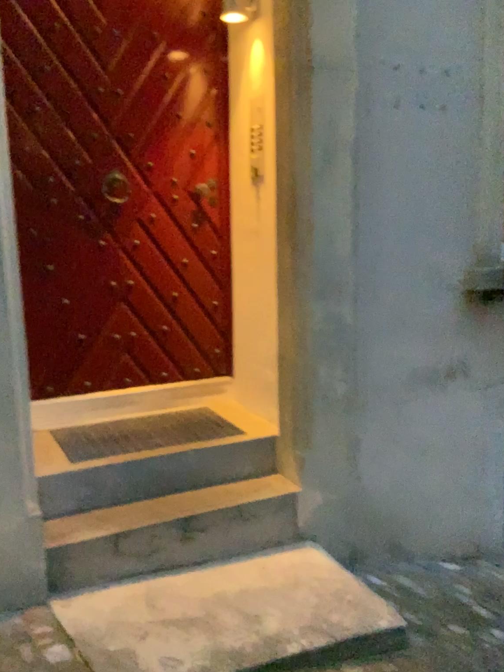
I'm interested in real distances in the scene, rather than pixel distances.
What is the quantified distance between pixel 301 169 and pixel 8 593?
75.6 inches

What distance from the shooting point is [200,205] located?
3.56 meters

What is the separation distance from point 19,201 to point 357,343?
5.38 ft

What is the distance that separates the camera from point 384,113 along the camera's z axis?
296cm

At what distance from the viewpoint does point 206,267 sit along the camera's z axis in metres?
3.62

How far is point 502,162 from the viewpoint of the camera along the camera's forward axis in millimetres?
3252

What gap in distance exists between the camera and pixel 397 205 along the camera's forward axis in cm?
305

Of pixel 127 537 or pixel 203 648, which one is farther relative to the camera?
pixel 127 537

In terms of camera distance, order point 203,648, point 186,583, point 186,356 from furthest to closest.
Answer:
point 186,356
point 186,583
point 203,648

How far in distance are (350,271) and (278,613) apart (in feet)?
4.56

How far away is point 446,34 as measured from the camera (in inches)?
121

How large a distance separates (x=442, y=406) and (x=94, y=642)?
190cm

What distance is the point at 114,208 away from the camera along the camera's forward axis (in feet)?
11.1

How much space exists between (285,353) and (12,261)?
1173mm

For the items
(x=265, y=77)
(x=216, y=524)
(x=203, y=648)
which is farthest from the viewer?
(x=265, y=77)

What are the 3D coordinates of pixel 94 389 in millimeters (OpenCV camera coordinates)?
(-779, 265, 3470)

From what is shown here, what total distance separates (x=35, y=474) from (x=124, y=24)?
2.08 m

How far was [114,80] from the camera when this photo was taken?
329cm

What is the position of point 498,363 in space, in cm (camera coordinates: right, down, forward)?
(121, 13, 348)

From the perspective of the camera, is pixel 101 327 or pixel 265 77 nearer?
pixel 265 77

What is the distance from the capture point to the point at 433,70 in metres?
3.05

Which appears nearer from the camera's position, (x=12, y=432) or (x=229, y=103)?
(x=12, y=432)

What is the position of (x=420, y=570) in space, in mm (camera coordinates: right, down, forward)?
(777, 1083, 3271)
